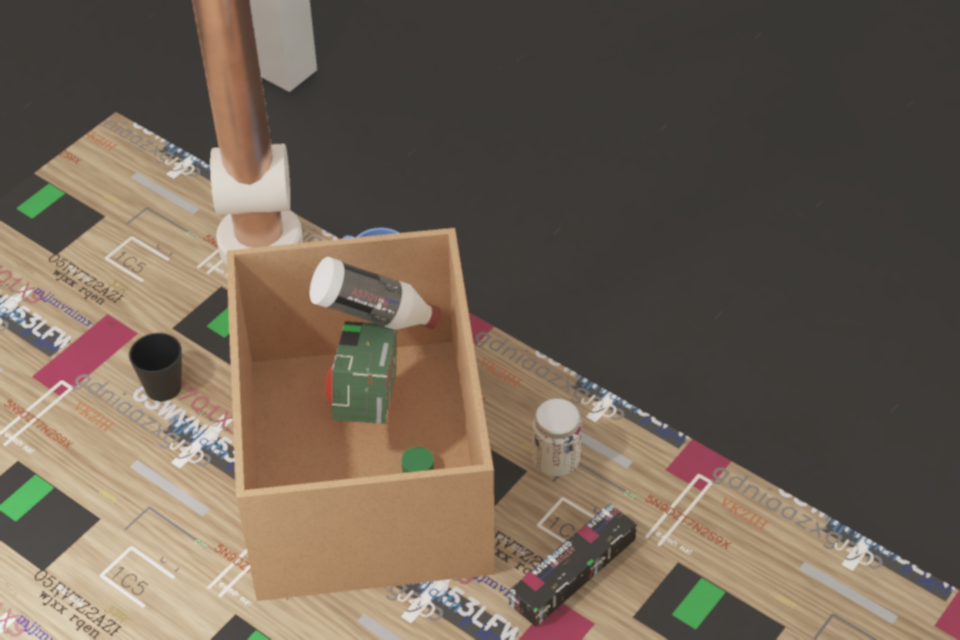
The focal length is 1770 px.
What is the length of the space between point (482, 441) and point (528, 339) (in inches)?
54.96

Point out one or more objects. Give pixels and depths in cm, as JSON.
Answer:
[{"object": "cylinder", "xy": [417, 460], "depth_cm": 232.5}, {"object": "cup", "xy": [158, 365], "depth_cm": 244.8}]

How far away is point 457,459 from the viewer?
235.5cm

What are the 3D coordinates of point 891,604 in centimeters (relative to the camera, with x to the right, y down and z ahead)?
(51.1, 35.3, 220.0)

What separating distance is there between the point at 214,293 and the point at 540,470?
0.568 metres

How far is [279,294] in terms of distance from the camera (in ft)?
7.796

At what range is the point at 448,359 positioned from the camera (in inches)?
97.26

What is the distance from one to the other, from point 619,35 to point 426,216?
2.392 feet

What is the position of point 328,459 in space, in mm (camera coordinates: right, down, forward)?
(-201, 186, 2358)

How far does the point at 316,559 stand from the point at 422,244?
44.7 centimetres

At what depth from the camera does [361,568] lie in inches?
86.23

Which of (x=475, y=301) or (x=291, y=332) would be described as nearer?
(x=291, y=332)

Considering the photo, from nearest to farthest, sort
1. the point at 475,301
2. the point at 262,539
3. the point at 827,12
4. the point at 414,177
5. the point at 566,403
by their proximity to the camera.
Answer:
the point at 262,539, the point at 566,403, the point at 475,301, the point at 414,177, the point at 827,12

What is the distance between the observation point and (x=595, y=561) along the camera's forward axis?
2.209 metres

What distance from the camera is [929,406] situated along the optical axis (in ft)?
11.038

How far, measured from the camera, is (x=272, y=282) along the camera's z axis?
2.357m

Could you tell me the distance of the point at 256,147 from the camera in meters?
2.424

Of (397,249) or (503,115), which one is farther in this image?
(503,115)
